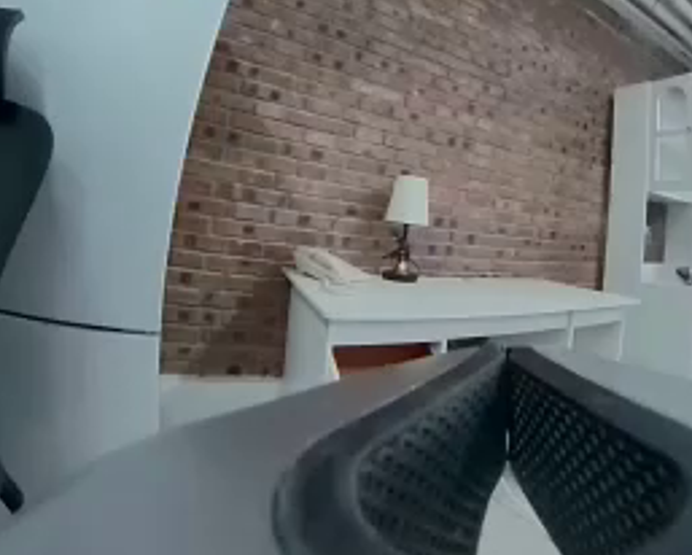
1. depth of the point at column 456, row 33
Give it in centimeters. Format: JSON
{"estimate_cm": 150.8}
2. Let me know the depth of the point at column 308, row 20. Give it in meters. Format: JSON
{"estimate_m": 1.321}
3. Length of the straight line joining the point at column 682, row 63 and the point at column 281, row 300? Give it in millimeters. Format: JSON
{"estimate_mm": 3351}
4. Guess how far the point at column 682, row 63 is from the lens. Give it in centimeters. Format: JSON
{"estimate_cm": 214.7}
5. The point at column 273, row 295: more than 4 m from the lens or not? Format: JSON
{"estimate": false}
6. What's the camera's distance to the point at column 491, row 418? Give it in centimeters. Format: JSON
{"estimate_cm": 10.5}
